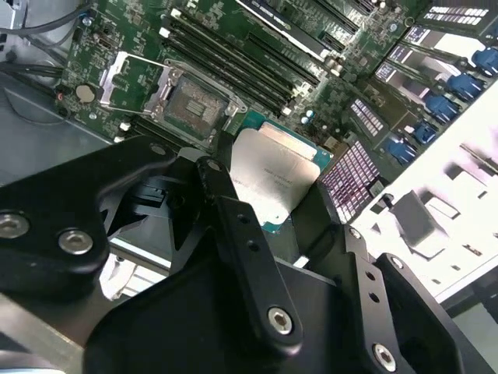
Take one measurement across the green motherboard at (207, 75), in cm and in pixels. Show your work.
True size ≈ 34.0 cm
Edges: (63, 75), (371, 75)
Size in pixels = 371 − 63 = 308 px
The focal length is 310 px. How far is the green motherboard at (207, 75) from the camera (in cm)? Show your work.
Distance = focal length × true size ÷ size in pixels = 310 × 34.0 ÷ 308 = 34.2 cm
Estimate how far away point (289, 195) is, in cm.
14.8
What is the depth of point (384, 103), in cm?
27.6
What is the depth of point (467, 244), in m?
0.475
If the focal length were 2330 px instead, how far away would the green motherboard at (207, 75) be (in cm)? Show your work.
Distance = focal length × true size ÷ size in pixels = 2330 × 34.0 ÷ 308 = 257.2 cm
